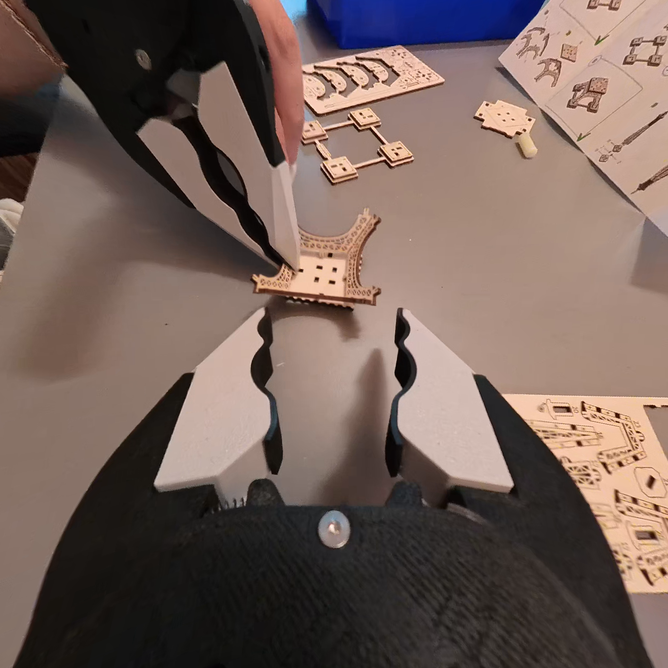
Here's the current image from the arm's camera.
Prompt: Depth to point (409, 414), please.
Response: 7.6 centimetres.

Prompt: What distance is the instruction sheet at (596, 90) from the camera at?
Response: 26.9 centimetres.

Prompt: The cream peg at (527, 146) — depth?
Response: 26.6 centimetres.

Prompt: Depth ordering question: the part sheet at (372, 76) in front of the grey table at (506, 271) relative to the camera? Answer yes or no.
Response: No.

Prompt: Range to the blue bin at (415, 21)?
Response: 33.7 centimetres.

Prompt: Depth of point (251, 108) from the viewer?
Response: 12.2 centimetres.

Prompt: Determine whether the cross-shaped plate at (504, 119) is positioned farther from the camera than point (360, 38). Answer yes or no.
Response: No.

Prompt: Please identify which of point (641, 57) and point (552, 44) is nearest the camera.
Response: Point (641, 57).

